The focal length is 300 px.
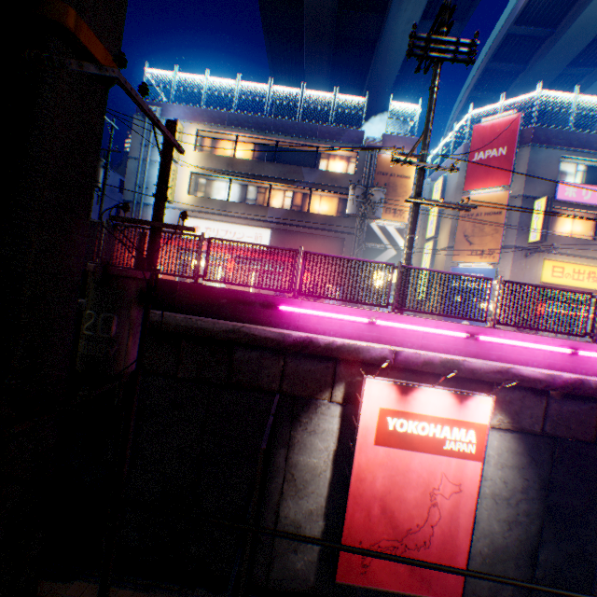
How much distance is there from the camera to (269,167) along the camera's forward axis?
2042 centimetres

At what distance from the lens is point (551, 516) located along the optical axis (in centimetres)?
683

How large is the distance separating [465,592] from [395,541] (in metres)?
2.57

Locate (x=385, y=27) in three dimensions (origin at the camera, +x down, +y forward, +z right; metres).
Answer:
(-22.62, 24.92, 7.28)

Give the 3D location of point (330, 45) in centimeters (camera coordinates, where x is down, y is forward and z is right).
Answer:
(-2331, 2747, 296)

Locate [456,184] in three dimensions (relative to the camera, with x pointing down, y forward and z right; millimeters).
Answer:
(-7698, 20109, 10652)

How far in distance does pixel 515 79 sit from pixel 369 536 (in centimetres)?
3934

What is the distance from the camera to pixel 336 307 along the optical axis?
7.21 meters

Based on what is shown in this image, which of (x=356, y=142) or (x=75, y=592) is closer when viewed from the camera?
(x=75, y=592)

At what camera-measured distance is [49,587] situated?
657cm

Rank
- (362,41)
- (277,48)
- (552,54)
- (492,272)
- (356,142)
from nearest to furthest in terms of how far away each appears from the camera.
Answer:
1. (492,272)
2. (356,142)
3. (552,54)
4. (362,41)
5. (277,48)

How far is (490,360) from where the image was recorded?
7.13m

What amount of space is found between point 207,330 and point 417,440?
5.08 m

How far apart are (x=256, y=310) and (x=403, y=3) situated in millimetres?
28969

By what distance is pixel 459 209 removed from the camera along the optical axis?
830 centimetres

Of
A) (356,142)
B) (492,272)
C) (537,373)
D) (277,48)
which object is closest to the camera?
(537,373)

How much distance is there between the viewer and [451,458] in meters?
6.19

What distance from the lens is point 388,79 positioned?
30.6 m

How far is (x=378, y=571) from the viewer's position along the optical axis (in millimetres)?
6246

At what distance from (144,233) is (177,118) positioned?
19633mm

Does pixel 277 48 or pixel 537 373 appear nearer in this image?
pixel 537 373

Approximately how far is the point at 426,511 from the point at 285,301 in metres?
5.37

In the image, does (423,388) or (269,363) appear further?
(269,363)
